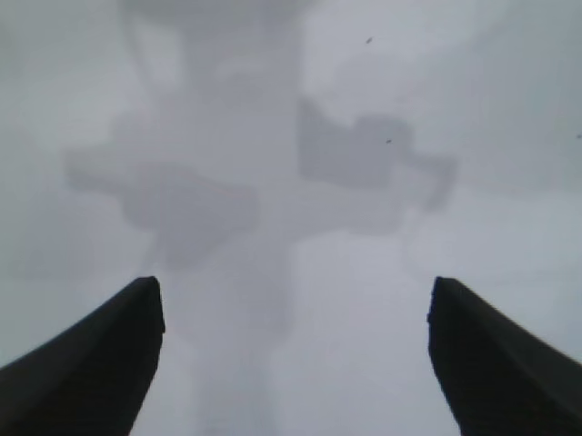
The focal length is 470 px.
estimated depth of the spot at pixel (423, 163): 22 centimetres
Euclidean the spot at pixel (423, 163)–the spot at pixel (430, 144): 1 centimetre
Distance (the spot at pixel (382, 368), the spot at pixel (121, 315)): 20 centimetres
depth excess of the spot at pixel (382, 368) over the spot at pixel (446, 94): 6 centimetres
